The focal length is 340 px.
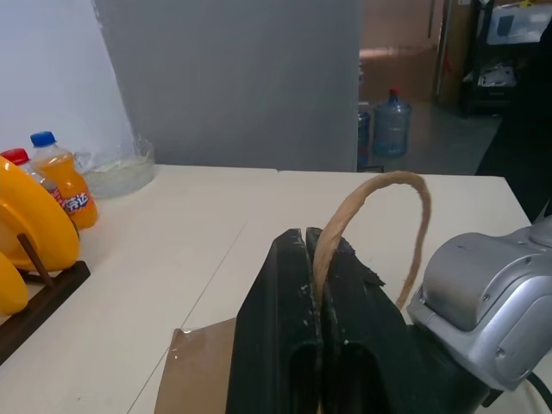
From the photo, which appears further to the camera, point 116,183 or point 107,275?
point 116,183

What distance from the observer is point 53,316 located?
0.380m

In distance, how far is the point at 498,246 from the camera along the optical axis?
0.176 m

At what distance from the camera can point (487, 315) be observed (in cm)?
15.9

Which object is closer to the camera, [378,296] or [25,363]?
[378,296]

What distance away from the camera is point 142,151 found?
0.747 metres

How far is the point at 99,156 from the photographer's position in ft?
2.285

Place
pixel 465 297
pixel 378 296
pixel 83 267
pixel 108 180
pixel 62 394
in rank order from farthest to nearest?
pixel 108 180 → pixel 83 267 → pixel 62 394 → pixel 465 297 → pixel 378 296

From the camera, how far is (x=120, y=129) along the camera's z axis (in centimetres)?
78.4

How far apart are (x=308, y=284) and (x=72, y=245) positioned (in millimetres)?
411

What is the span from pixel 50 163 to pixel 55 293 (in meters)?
0.196

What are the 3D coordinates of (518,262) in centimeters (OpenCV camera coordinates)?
(11.5, 2.5, 15.9)

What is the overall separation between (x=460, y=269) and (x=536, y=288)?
0.104 ft

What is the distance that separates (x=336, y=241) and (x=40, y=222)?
39.2 cm

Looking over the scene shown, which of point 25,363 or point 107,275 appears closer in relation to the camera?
point 25,363

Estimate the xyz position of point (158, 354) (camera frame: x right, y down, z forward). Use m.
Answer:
(-0.112, 0.139, 0.329)

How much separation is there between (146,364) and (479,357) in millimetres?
280

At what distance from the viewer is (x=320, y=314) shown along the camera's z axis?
66 mm

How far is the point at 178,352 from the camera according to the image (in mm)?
327

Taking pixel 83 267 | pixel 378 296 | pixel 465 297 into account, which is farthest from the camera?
pixel 83 267

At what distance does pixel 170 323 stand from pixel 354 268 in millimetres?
336

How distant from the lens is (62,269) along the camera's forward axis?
41.2 centimetres

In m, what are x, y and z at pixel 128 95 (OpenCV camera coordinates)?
(-0.350, -0.277, 0.820)
